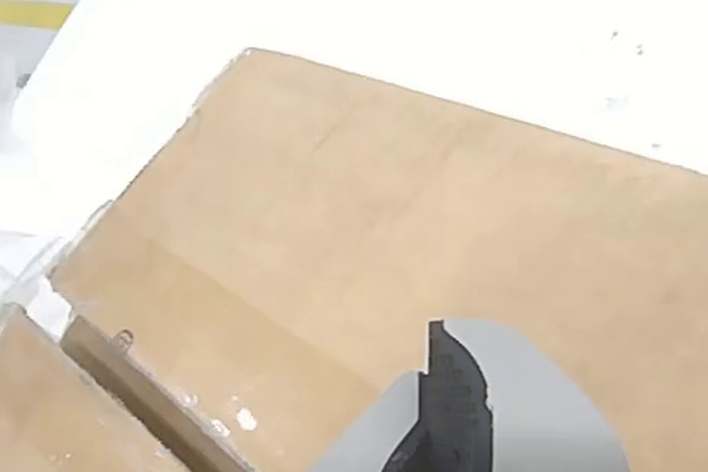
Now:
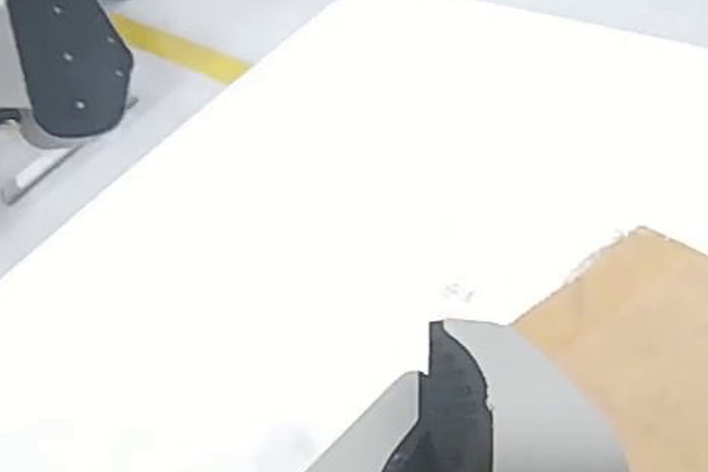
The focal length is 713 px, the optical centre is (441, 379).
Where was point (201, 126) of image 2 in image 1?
[38, 85]
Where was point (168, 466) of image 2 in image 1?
hidden
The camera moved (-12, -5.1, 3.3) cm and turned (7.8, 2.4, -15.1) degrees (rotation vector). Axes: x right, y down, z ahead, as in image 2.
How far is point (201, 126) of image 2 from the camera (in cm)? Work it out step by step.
Same point in image 1: (38, 85)
Lens distortion: too large to triangulate
Estimated depth ≈ 69.3 cm
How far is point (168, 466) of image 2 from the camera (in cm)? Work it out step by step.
Same point in image 1: hidden, so can't triangulate
Estimated depth ≈ 46.9 cm
